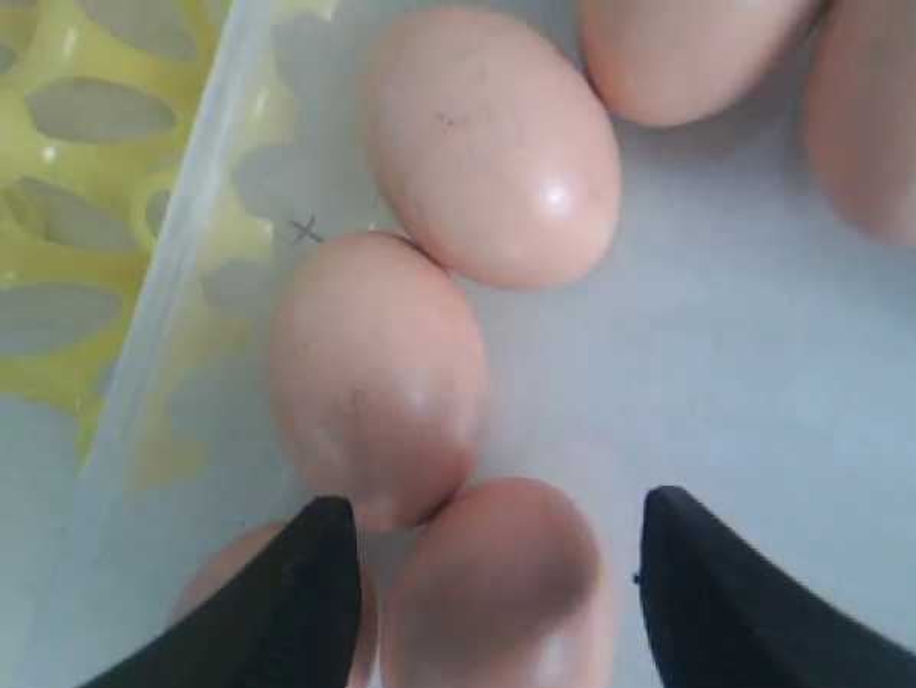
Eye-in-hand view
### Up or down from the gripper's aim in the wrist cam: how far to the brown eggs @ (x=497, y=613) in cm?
Down 1.3 cm

